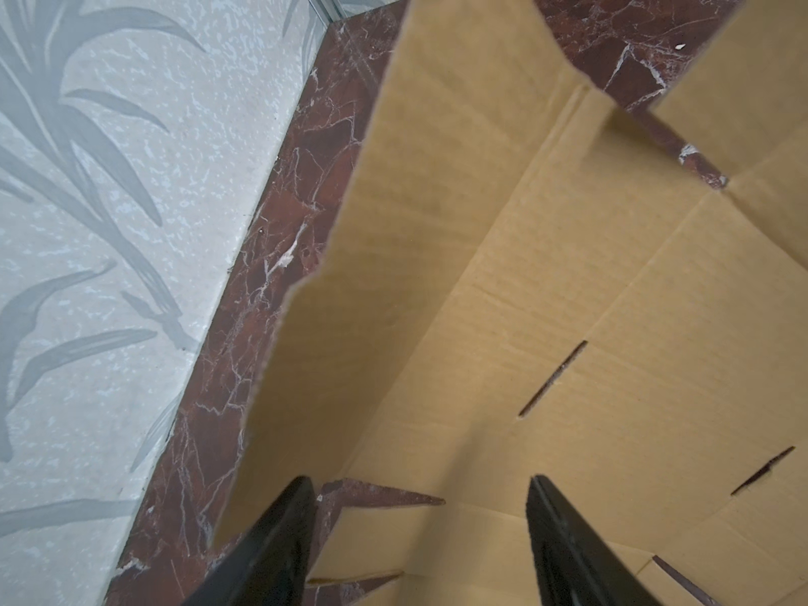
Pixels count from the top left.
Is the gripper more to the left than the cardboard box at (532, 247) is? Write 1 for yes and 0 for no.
1

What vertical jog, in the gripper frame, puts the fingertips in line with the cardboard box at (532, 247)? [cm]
5.3 centimetres up

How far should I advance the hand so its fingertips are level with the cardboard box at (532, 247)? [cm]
around 4.2 centimetres

